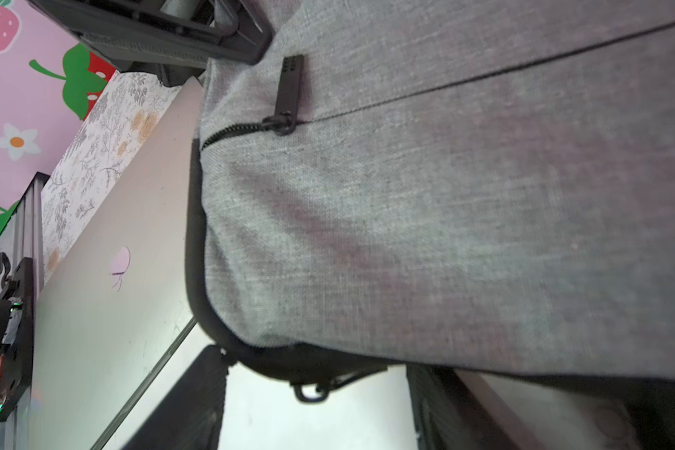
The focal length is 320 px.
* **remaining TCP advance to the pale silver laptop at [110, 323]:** 0.121 meters
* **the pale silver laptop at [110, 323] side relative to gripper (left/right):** left
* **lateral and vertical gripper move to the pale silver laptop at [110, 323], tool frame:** left by 0.166 meters / down by 0.124 meters
